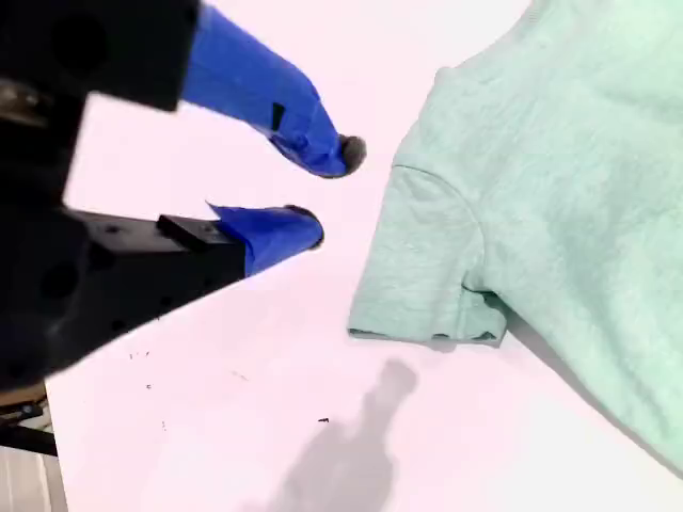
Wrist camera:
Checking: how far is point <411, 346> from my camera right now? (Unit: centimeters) 17 cm
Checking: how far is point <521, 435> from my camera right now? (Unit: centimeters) 15 cm
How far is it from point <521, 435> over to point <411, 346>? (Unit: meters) 0.05 m
